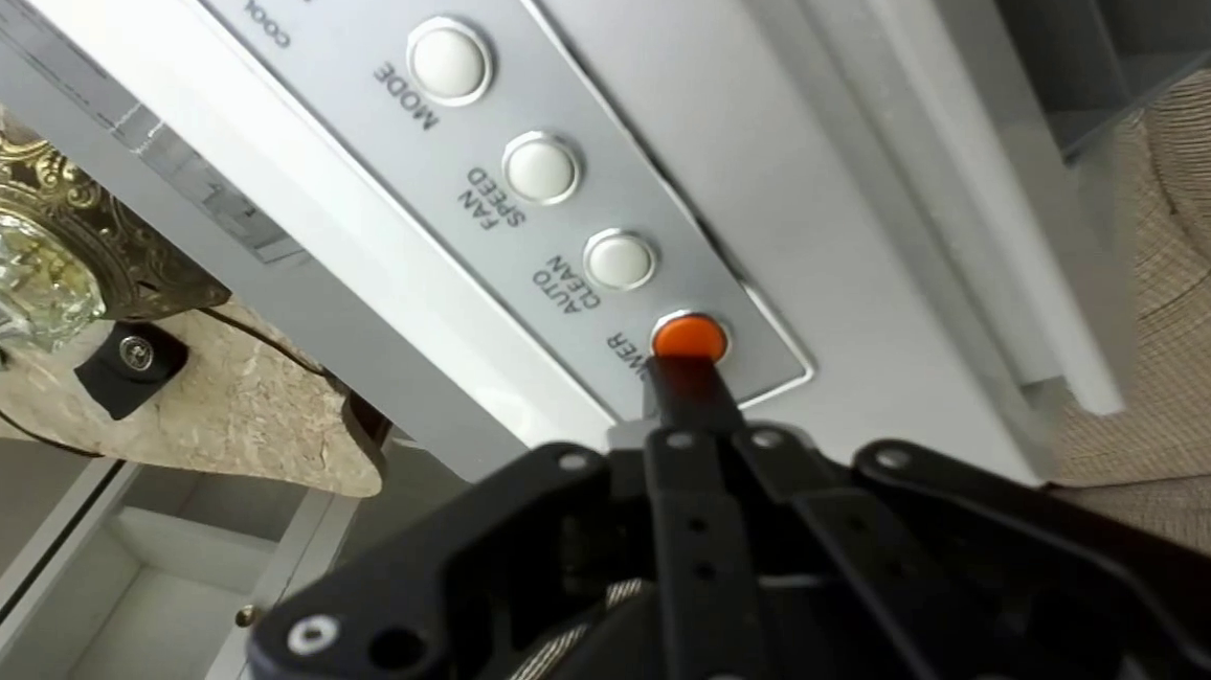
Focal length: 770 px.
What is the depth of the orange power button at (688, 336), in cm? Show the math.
True size ≈ 1.6 cm
Opposite edges: (654, 332), (728, 342)
Size in pixels = √((728 − 654)² + (342 − 332)²) = 75 px
Distance = focal length × true size ÷ size in pixels = 770 × 1.6 ÷ 75 = 16.4 cm
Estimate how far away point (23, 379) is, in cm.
87.3
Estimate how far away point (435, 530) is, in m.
0.103
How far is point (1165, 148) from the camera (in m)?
0.502
